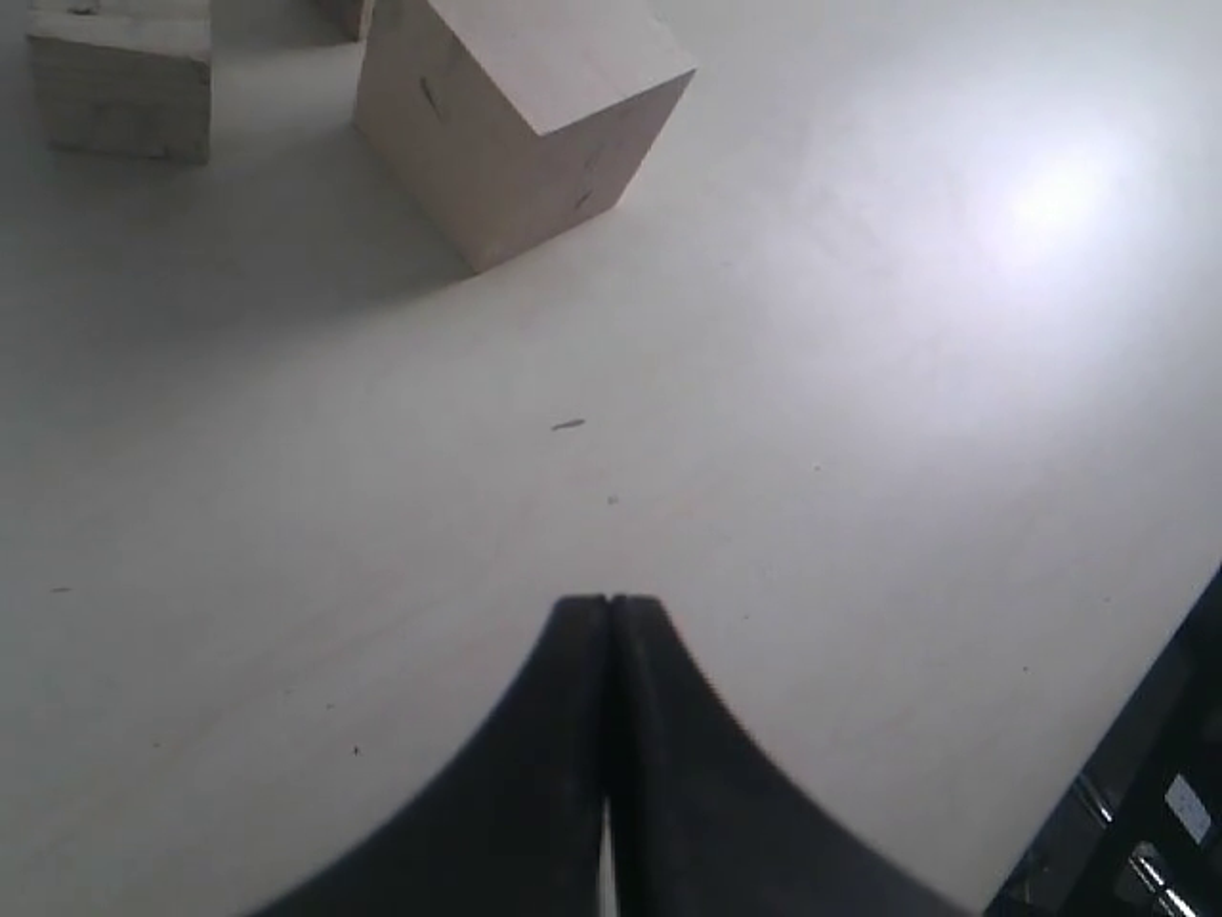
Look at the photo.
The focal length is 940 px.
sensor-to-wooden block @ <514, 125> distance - 29.8 cm
